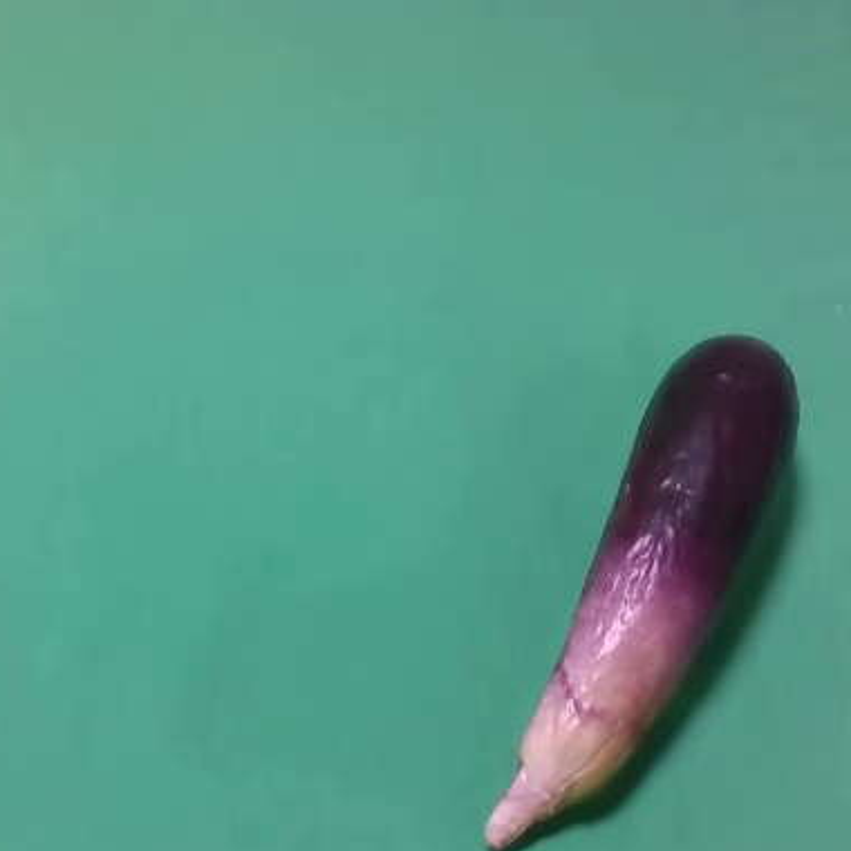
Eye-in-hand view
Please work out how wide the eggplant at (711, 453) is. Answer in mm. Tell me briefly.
My estimate is 34 millimeters.
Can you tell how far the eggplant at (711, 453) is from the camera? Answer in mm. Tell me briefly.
Depth: 369 millimeters.
